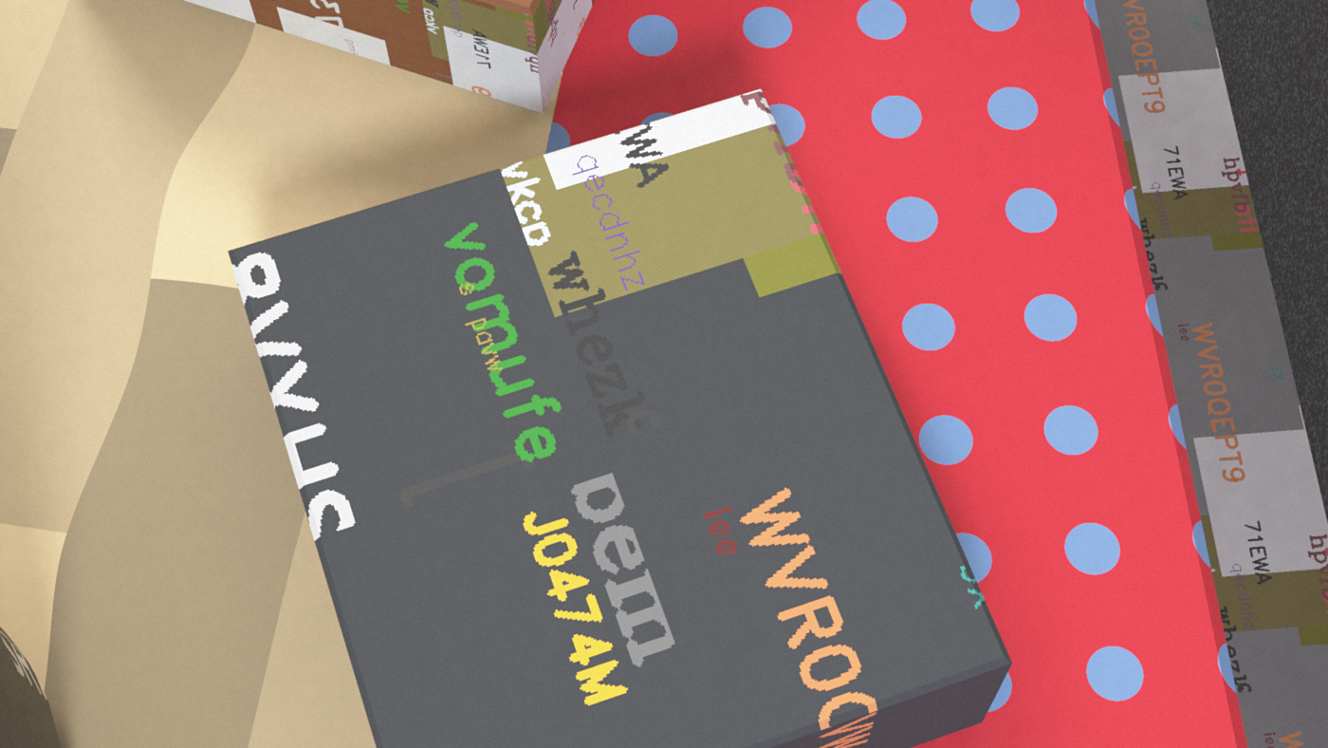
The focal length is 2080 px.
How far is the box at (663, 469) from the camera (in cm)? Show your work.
True size: about 7.1 cm
Opposite edges: (324, 573), (896, 399)
Size in the image = sqrt((896 - 324)^2 + (573 - 399)^2) = 598 px
Depth = focal length * true size / size in the image = 2080 * 7.1 / 598 = 24.7 cm
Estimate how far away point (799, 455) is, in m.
0.248
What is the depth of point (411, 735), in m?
0.234
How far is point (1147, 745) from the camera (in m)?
0.261
